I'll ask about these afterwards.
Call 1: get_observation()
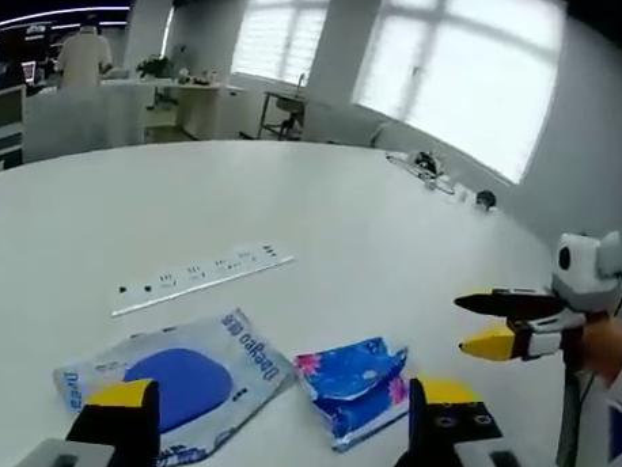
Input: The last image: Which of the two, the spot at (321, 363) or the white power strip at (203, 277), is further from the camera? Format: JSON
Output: {"result": "white power strip at (203, 277)"}
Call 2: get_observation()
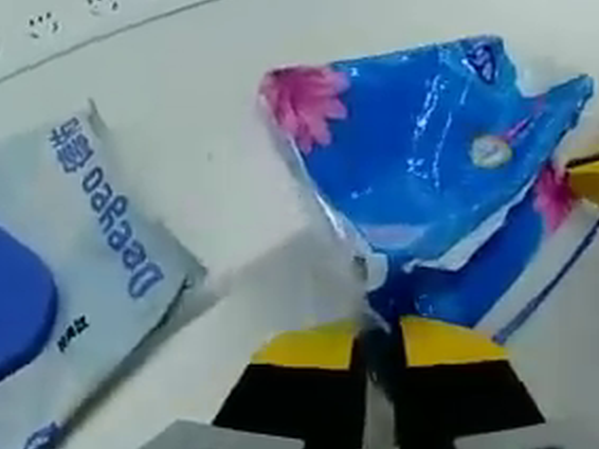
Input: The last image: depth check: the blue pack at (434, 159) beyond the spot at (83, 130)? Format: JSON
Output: {"result": false}
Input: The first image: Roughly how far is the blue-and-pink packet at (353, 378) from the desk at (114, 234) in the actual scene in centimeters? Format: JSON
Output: {"result_cm": 39.6}
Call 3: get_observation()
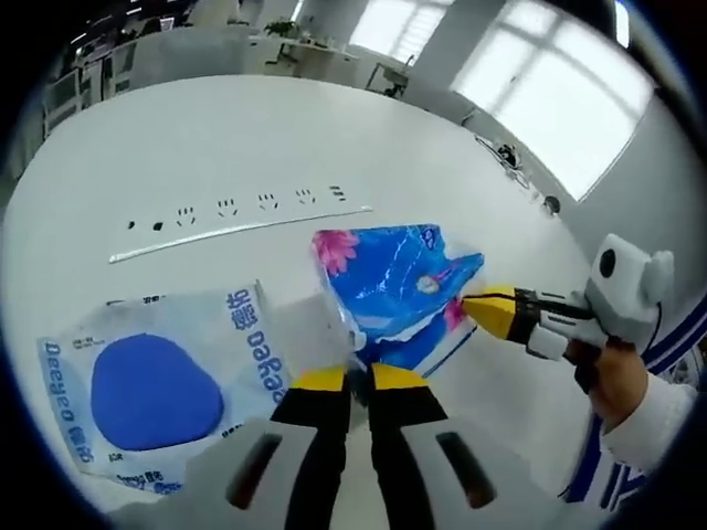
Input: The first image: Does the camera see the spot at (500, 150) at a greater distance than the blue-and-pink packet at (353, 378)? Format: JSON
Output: {"result": true}
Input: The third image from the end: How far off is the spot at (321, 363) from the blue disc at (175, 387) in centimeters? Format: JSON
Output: {"result_cm": 15.6}
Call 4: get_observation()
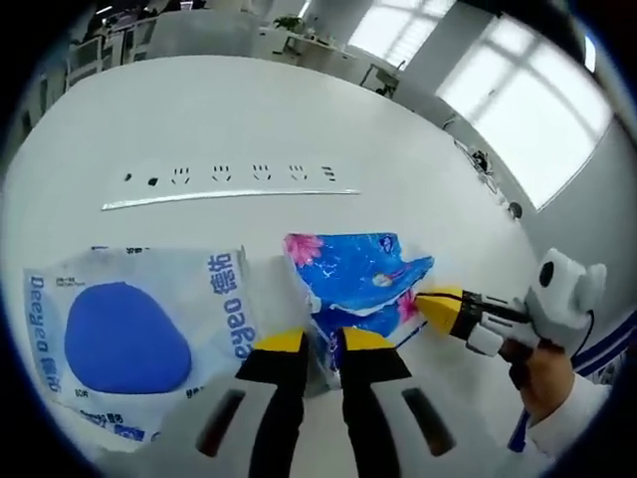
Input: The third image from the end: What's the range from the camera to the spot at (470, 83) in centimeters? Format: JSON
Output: {"result_cm": 15.4}
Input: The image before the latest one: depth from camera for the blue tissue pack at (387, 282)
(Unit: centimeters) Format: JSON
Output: {"result_cm": 13.9}
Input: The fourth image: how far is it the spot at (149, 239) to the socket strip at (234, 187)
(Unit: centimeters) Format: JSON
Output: {"result_cm": 9.2}
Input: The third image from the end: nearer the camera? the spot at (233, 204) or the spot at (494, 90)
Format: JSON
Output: {"result": "spot at (494, 90)"}
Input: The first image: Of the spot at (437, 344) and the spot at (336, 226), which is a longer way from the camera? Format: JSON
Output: {"result": "spot at (336, 226)"}
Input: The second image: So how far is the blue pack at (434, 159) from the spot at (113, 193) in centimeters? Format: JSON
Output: {"result_cm": 12.3}
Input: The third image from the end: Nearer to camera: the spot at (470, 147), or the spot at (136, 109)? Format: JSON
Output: {"result": "spot at (470, 147)"}
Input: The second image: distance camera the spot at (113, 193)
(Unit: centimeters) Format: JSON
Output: {"result_cm": 16.9}
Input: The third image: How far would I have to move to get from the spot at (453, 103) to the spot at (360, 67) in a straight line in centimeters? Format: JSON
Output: {"result_cm": 198.6}
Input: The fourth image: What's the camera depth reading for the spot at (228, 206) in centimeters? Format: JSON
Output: {"result_cm": 16.9}
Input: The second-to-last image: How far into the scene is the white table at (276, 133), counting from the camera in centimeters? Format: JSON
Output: {"result_cm": 29.9}
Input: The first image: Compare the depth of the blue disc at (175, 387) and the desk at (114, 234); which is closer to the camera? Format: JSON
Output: {"result": "blue disc"}
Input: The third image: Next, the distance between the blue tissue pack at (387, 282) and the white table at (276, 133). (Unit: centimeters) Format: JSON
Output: {"result_cm": 29.9}
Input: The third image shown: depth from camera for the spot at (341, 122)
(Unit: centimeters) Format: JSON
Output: {"result_cm": 40.8}
